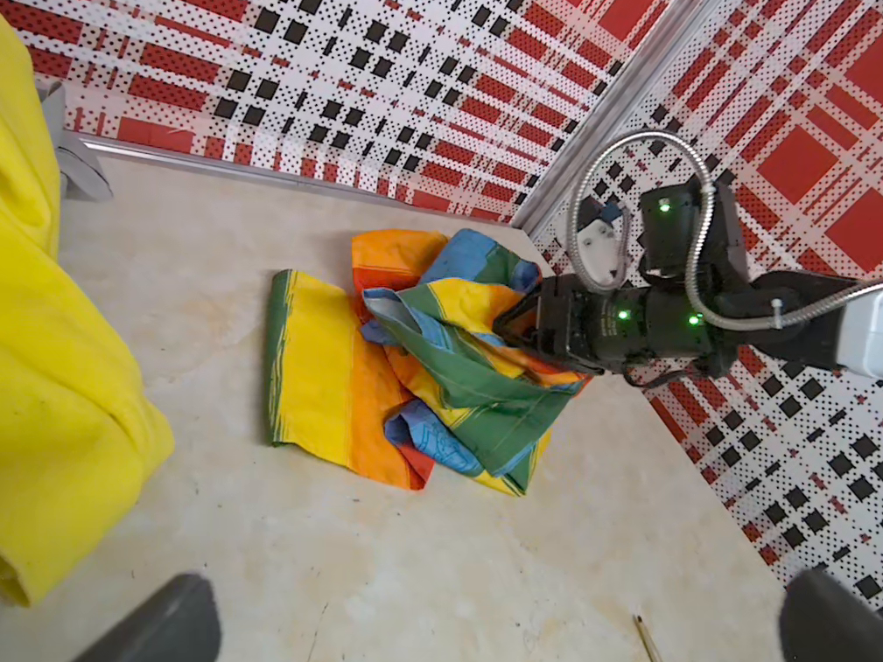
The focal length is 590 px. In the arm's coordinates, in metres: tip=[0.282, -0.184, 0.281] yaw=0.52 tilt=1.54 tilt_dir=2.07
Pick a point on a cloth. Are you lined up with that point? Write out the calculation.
Cloth: pixel (419, 370)
Spot straight below the gripper: below the picture
Gap right in the picture ≈ 0.068 m
Gap up in the picture ≈ 0.339 m
Picture right, in the arm's axes = (cos(yaw), sin(yaw)) = (cos(0.52), sin(0.52)) = (0.868, 0.497)
Picture up, in the arm's axes = (-sin(yaw), cos(yaw)) = (-0.497, 0.868)
Move = gap right × picture right + gap up × picture up = 0.068 × (0.868, 0.497) + 0.339 × (-0.497, 0.868) = (-0.109, 0.328) m
Target = tip + move = (0.282, -0.184) + (-0.109, 0.328) = (0.173, 0.144) m
Length of the move = √((-0.109)² + 0.328²) = 0.346 m
Lined up (within 0.02 m)? 0.346 ≥ 0.02, so no
